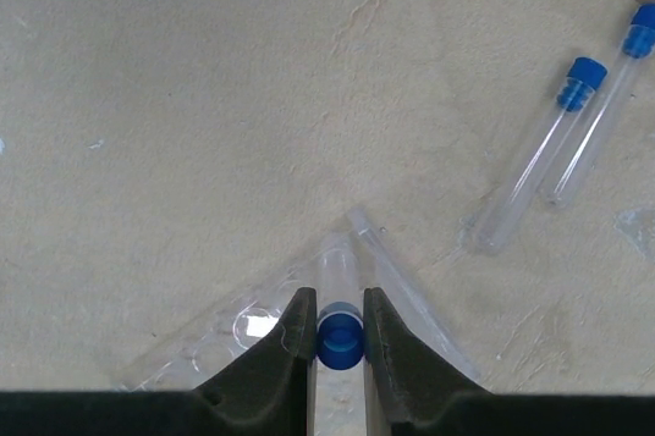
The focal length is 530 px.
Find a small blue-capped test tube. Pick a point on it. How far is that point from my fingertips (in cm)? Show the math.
Where the fingertips would meet: at (341, 298), depth ≈ 15.0 cm
Small blue-capped test tube: at (494, 228), depth ≈ 22.4 cm
Ahead = object depth − fingertip depth = 22.4 − 15.0 = 7.4 cm
Right of the fingertips ≈ 6.4 cm
Down from the fingertips ≈ -2.2 cm
Straight-line distance = √(ahead² + right² + down²) = √(7.4² + 6.4² + (-2.2)²) = 10.0 cm
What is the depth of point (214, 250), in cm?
21.7
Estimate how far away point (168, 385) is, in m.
0.229
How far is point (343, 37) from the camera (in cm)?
20.2
